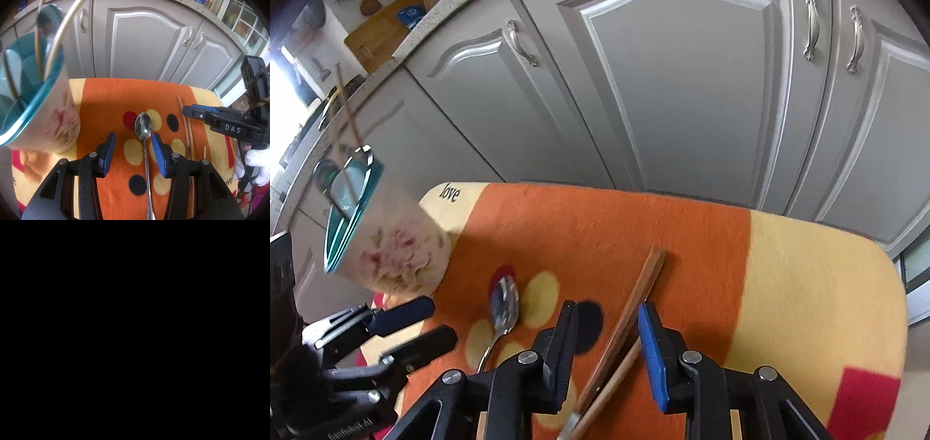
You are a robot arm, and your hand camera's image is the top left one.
1. Taking the spoon at (143, 126) as the closer one, how much farther is the spot at (111, 62) in cm?
It's 31 centimetres farther away.
2. Taking the spot at (176, 131) as the closer one, how much farther is the cabinets at (148, 44) in cm?
It's 21 centimetres farther away.
3. Taking the spot at (75, 32) as the closer one, how much farther is the spot at (197, 74) in cm?
It's 26 centimetres farther away.
